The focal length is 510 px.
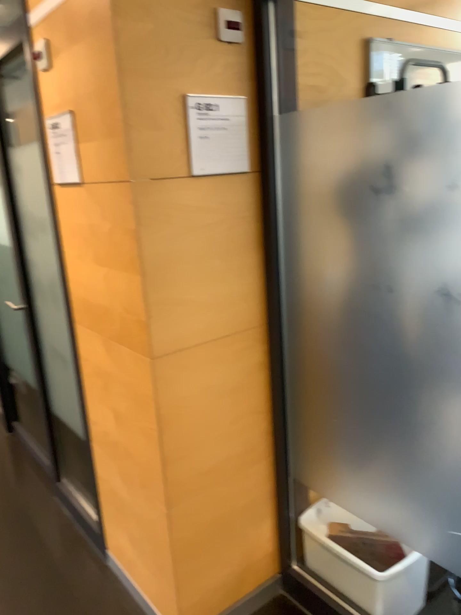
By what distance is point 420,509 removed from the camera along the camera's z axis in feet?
4.59

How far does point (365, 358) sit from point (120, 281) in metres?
0.78

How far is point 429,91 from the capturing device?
1.22 m

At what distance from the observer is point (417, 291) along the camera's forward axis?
4.17ft

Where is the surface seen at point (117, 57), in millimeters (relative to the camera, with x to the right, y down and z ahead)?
(-276, -600, 1271)

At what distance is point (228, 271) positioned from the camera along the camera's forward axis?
5.24 feet

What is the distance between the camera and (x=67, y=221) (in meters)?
1.67

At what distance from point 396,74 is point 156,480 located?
5.46 feet

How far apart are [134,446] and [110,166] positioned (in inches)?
37.0

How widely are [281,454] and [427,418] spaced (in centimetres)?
68

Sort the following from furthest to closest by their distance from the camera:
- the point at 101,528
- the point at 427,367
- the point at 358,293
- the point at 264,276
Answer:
the point at 101,528, the point at 264,276, the point at 358,293, the point at 427,367

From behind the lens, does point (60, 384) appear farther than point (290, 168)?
Yes

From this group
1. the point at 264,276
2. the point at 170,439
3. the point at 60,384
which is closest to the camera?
the point at 170,439

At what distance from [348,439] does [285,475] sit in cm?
40

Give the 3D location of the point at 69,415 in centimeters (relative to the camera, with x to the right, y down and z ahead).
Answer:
(-68, 49, 220)

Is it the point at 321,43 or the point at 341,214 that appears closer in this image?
the point at 341,214

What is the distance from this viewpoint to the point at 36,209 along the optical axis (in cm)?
231

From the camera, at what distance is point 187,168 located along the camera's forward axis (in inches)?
57.0

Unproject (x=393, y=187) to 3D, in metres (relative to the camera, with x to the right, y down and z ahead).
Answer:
(0.41, -0.28, 1.28)

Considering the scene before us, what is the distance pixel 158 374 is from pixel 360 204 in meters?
0.76

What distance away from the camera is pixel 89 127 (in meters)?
1.45

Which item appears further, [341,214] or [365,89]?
[365,89]

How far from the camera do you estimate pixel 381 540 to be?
5.88 ft
